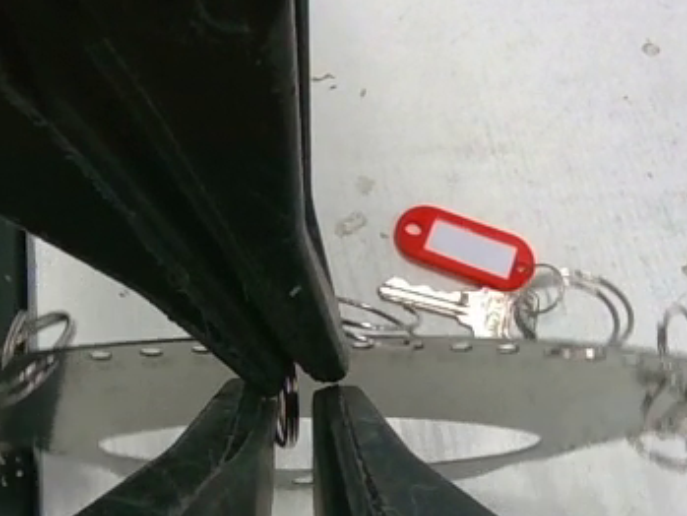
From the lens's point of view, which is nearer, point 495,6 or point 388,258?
point 388,258

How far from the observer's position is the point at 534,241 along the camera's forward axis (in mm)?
302

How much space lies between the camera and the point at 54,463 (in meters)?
0.254

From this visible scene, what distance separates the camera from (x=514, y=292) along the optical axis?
29.1 cm

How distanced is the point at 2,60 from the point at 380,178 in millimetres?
240

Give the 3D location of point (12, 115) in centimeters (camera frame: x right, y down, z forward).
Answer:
(-3.0, -1.3, 7.6)

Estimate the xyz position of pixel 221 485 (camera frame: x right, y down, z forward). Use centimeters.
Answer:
(-1.4, 2.6, 9.6)

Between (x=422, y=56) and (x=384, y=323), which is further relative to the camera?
(x=422, y=56)

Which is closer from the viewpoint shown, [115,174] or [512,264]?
[115,174]

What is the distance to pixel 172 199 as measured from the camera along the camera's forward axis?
9.4cm

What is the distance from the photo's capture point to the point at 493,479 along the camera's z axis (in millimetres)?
264

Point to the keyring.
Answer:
(483, 306)

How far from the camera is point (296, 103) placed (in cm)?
8.8

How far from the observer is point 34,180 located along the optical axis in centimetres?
8.5

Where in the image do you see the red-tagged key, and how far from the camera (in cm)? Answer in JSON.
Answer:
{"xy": [463, 249], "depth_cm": 29.4}

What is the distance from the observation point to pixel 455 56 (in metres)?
0.334

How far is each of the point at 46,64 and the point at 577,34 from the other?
0.301m

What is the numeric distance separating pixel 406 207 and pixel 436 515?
22.2 cm
